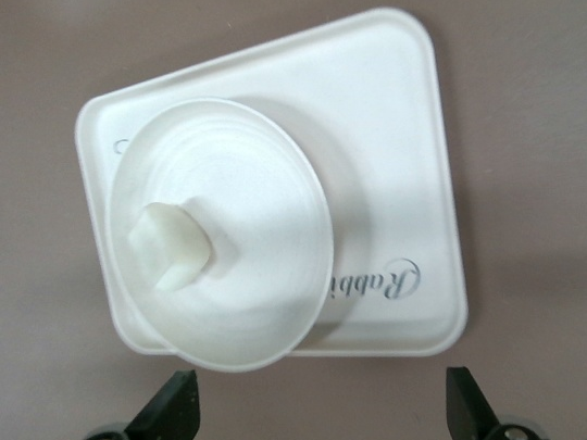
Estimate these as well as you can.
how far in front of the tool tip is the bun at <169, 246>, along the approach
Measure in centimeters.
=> 13.5
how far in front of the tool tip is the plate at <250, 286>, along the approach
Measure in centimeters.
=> 16.4
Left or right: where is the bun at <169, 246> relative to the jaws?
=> left
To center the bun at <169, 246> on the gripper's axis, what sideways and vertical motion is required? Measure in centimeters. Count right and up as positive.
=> (-11.5, 2.9)
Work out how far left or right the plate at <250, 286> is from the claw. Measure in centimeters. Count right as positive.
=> -6.5
